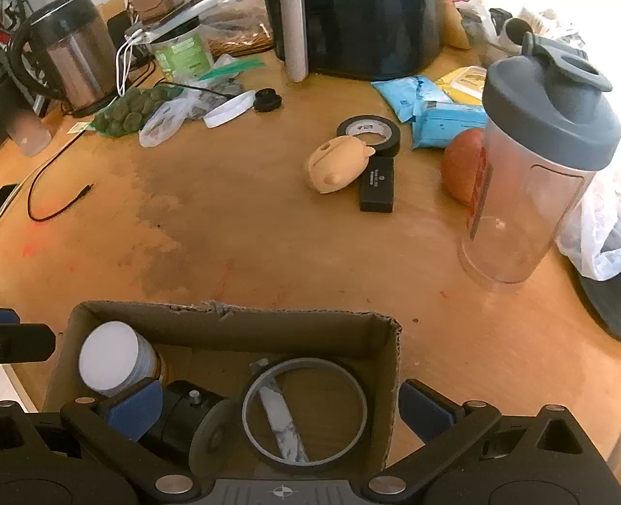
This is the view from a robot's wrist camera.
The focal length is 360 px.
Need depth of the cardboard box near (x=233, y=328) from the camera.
9.3 inches.

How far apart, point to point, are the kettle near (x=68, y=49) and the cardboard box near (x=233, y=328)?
26.2 inches.

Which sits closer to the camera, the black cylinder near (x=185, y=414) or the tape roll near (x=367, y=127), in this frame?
The black cylinder.

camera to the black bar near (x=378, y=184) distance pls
13.6 inches.

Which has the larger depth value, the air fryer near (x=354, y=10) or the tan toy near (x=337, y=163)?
The air fryer.

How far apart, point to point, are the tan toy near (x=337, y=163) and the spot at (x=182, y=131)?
10.8 inches.

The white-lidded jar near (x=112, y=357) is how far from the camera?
8.4 inches.

